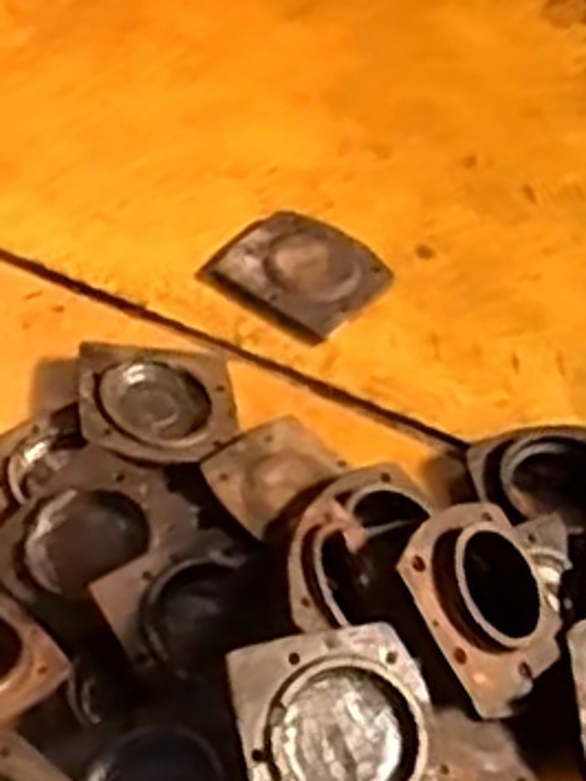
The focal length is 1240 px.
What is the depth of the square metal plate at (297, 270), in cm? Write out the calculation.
Opposite edges: (237, 234), (364, 309)
True size: about 15.8 cm
Apparent size = sqrt((364 - 237)^2 + (309 - 234)^2) = 147 px
Depth = focal length * true size / apparent size = 1240 * 15.8 / 147 = 133.3 cm
